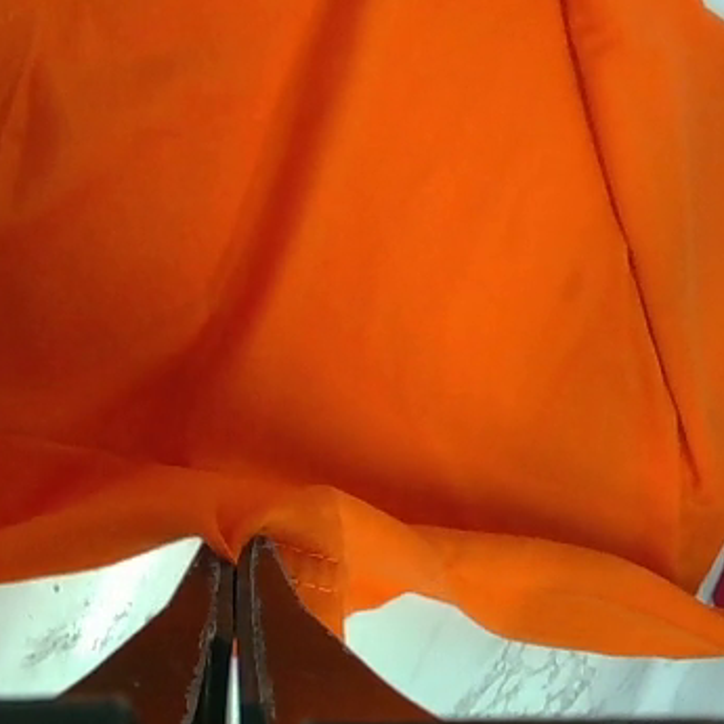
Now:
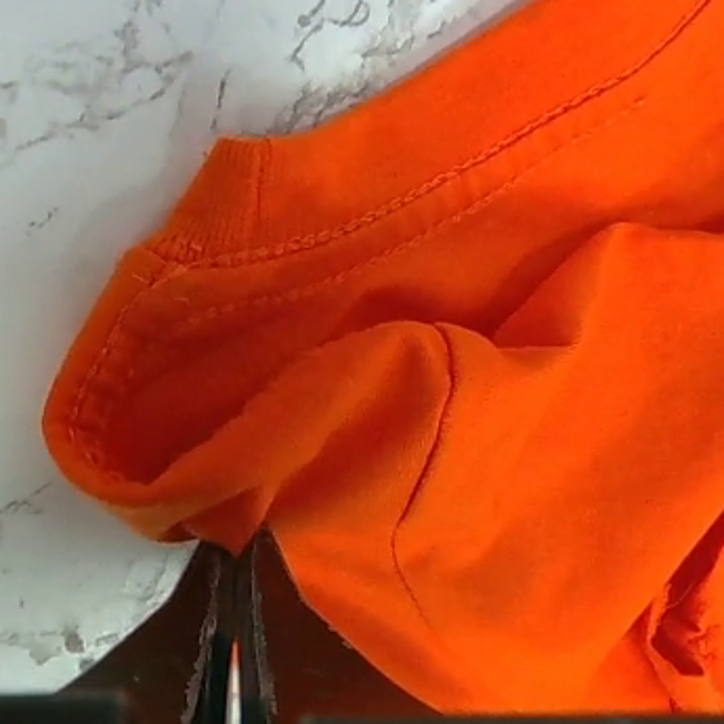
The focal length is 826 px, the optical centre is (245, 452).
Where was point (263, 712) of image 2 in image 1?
on the gripper
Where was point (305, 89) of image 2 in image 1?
out of view
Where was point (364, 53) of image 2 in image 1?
out of view
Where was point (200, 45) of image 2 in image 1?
out of view
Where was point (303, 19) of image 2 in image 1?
out of view
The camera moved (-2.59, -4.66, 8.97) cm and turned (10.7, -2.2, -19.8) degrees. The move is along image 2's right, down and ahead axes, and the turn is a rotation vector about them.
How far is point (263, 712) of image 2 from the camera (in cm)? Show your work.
Match in image 1: it moves with the camera, so can't triangulate
Depth by eye: about 7.6 cm
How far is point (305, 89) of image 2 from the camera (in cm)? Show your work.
Match in image 1: out of view, so can't triangulate
Depth by eye: about 13.0 cm
